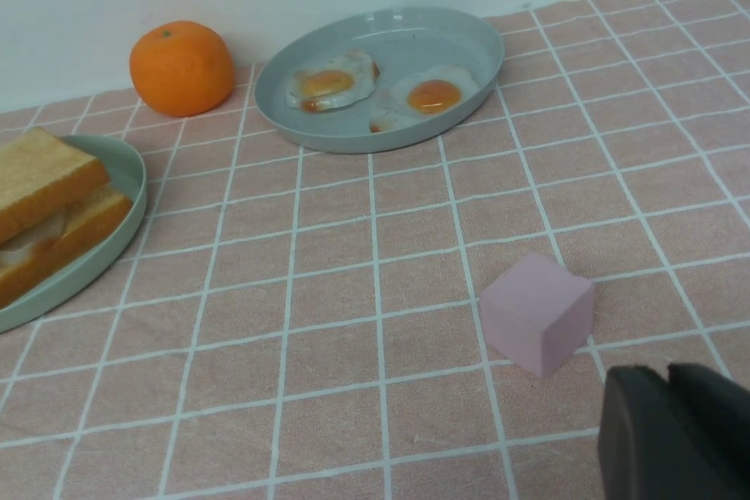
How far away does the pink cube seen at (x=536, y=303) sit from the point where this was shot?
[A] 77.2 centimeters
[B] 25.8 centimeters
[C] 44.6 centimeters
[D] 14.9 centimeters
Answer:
[B] 25.8 centimeters
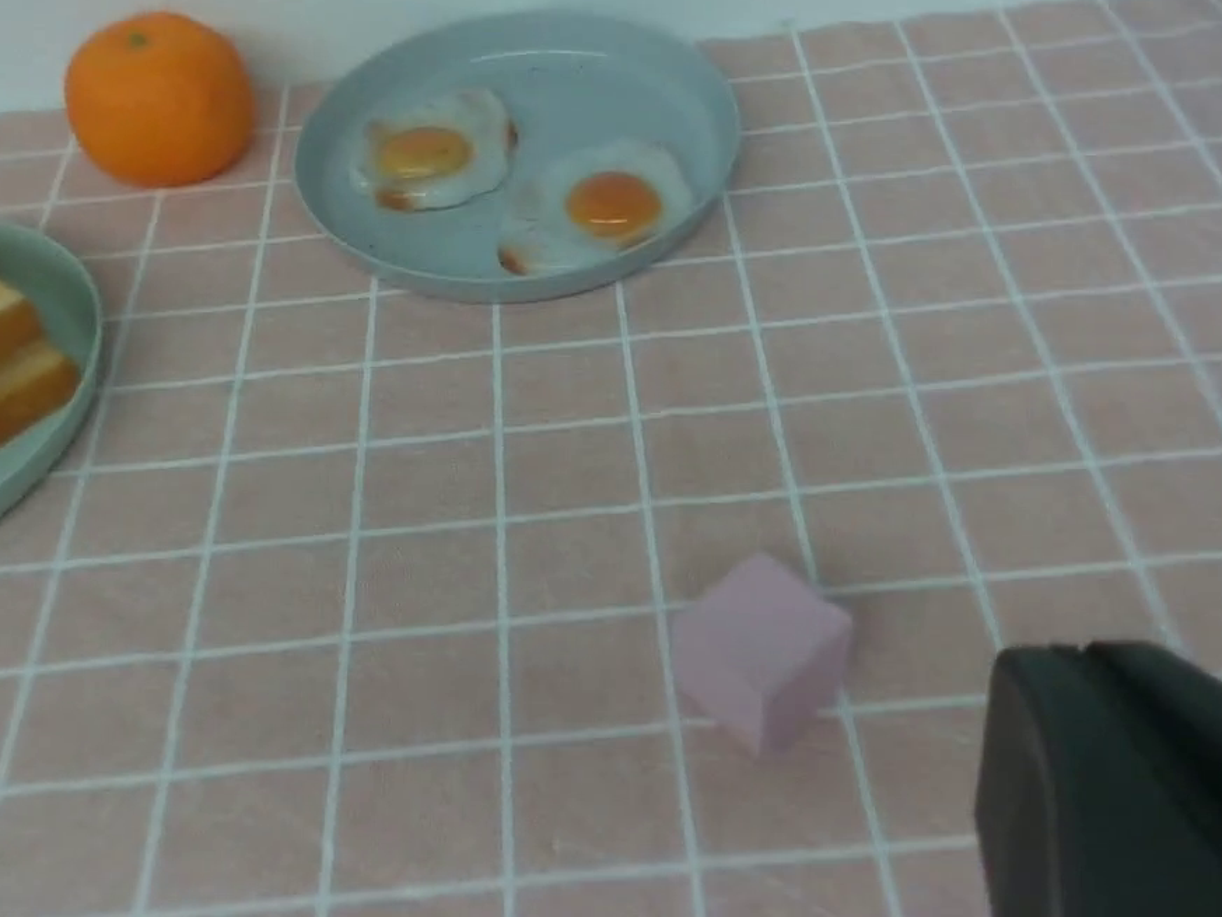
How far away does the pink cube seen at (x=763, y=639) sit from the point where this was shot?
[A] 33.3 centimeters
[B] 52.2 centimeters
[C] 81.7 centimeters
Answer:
[A] 33.3 centimeters
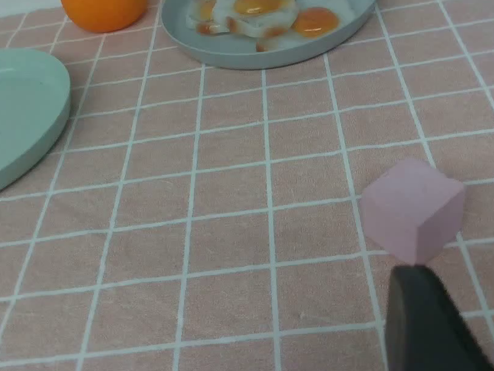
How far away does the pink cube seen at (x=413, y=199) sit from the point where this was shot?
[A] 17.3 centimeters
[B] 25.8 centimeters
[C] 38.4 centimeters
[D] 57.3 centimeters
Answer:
[B] 25.8 centimeters
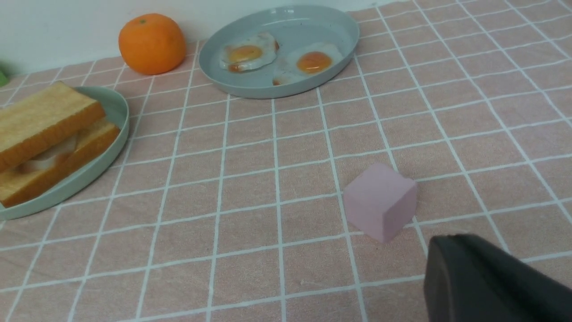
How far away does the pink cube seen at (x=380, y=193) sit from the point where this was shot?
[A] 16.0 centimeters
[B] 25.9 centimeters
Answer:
[B] 25.9 centimeters
